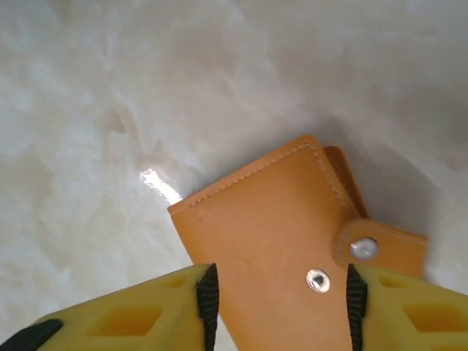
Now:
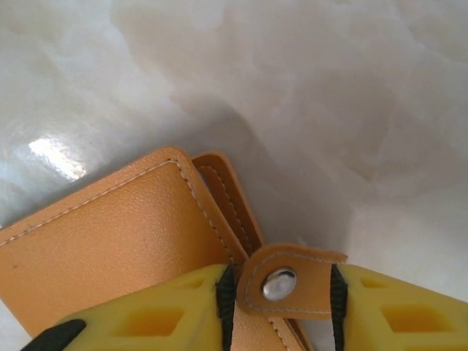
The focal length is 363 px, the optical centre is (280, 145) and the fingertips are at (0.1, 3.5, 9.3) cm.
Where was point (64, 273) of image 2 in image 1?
[230, 223]
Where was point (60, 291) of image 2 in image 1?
[226, 237]
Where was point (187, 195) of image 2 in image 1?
[317, 168]
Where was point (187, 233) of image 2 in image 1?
[316, 195]
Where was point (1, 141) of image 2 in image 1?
[191, 138]
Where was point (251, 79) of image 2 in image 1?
[362, 93]
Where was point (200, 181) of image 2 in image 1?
[326, 160]
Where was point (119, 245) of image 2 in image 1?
[269, 205]
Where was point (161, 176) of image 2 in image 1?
[299, 155]
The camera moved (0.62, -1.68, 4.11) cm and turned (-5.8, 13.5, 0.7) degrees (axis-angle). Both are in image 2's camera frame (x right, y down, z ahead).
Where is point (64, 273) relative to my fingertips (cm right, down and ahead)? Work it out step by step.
In image 1: (230, 223)
Lens distortion: small
Without the rotation = (230, 223) rotated by (5.8, -13.5, -0.7) degrees = (141, 190)
Parallax in y = 190 - 273 = -83 px
Pixels from centre = 190 - 145 = 45 px
Depth = (focal length * move down - pixels from centre * move ahead) / parallax = (363 * (-1.68) - 45 * 4.11) / (-83) = (-609.84 - 184.95) / (-83) = -794.79 / (-83) = 9.6 cm
Right of the camera = (x - centre x) * depth / focal length = (64 - 280) * 9.6 / 363 = -5.7 cm
Down from the camera = (y - centre y) * depth / focal length = (273 - 145) * 9.6 / 363 = 3.4 cm
From the fingertips = (right, down, depth) - fingertips = (-5.7, 3.4, 9.6) - (0.1, 3.5, 9.3) = (-5.8, -0.1, 0.3) cm
Between the fingers? no
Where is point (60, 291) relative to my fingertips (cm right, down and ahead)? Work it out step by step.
In image 1: (226, 237)
Lens distortion: small
Without the rotation = (226, 237) rotated by (5.8, -13.5, -0.7) degrees = (137, 204)
Parallax in y = 204 - 291 = -87 px
Pixels from centre = 204 - 145 = 59 px
Depth = (focal length * move down - pixels from centre * move ahead) / parallax = (363 * (-1.68) - 59 * 4.11) / (-87) = (-609.84 - 242.49) / (-87) = -852.33 / (-87) = 9.8 cm
Right of the camera ≈ -6.1 cm
Down from the camera ≈ 4.0 cm
From the fingertips = (right, down, depth) - fingertips = (-6.1, 4.0, 9.8) - (0.1, 3.5, 9.3) = (-6.2, 0.5, 0.5) cm
Between the fingers? no
